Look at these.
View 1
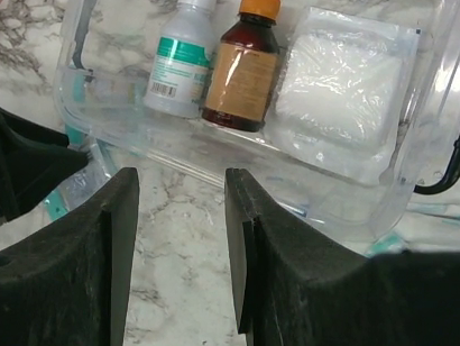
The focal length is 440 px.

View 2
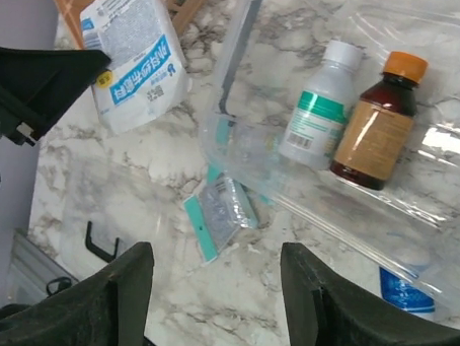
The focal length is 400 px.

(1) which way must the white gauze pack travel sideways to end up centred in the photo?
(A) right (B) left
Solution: A
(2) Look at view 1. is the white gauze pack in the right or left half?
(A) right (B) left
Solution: A
